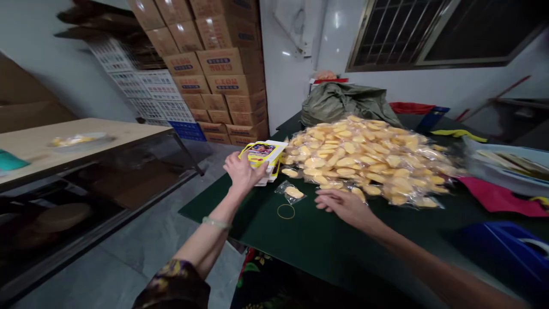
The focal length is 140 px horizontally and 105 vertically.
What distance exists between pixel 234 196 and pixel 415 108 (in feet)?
7.928

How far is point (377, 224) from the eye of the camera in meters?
0.217

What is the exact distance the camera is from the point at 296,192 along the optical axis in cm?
41.7

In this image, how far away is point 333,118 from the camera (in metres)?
0.742

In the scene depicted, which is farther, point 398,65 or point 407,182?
point 398,65

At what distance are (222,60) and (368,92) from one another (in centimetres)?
135.6

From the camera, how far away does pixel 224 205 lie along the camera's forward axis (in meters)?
0.283

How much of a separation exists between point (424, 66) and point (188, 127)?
11.727 ft

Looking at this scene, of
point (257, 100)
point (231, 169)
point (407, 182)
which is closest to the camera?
point (231, 169)

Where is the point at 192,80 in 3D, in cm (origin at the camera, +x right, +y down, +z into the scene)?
(-94.7, -112.7, 158.1)

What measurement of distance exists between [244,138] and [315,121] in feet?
4.500

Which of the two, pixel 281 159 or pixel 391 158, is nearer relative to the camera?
pixel 391 158

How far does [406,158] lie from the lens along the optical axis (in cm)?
47.7

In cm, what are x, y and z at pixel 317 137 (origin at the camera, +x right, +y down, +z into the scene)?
(19.8, -9.5, 60.9)

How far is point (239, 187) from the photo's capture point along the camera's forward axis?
0.296 meters

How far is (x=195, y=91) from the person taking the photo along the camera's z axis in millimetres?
1695

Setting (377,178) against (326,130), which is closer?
(377,178)

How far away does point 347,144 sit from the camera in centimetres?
46.8

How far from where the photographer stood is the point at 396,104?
1.624m

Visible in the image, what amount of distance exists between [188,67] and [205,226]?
204.1cm

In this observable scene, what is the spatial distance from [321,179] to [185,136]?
302.6 cm

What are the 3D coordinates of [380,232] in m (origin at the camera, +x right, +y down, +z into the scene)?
(0.169, 0.166, 0.214)

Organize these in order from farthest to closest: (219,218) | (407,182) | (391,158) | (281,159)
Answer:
(281,159)
(391,158)
(407,182)
(219,218)
